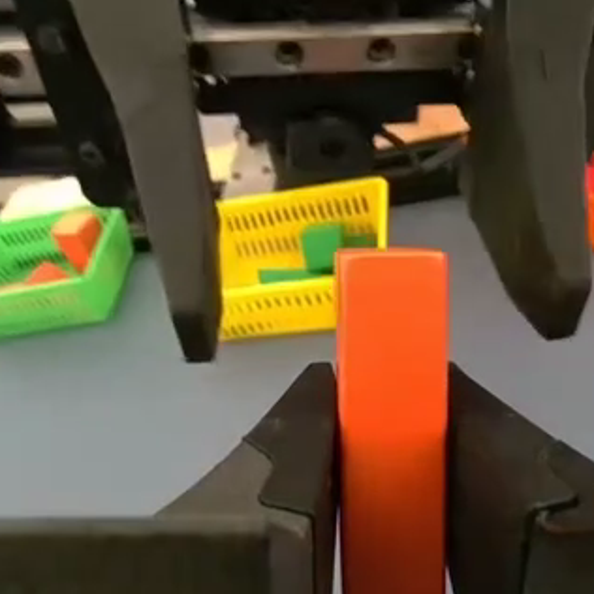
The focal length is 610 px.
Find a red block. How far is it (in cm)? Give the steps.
Pixel: (78, 230)
Edges: (64, 252), (99, 218)
Span in the image = sqrt((99 - 64)^2 + (252 - 218)^2) = 49 px
Real span ≈ 4.1 cm
Distance from the camera = focal length * real span / span in the image = 610 * 4.1 / 49 = 51.0 cm
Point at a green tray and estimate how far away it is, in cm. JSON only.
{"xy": [6, 249], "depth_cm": 57.3}
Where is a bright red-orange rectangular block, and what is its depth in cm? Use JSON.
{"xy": [390, 279], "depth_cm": 8.4}
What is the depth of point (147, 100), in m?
0.100
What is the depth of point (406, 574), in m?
0.088
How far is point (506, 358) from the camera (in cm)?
38.0
